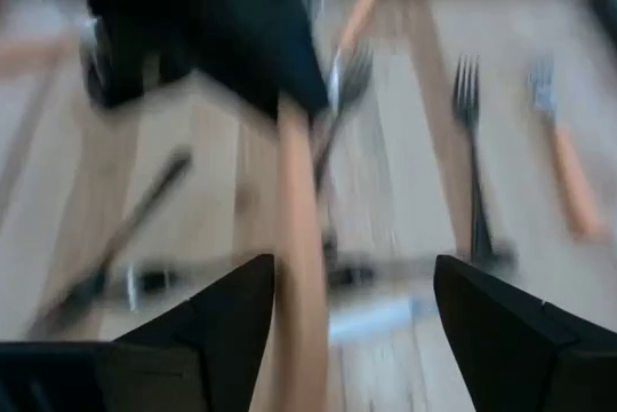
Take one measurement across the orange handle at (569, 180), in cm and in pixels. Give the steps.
True span ≈ 9.6 cm
Edges: (553, 139), (593, 238)
Span in the image = √((593 − 553)² + (238 − 139)²) = 107 px
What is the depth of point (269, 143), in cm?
32.8
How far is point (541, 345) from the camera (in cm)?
6.2
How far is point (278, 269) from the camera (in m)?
0.107
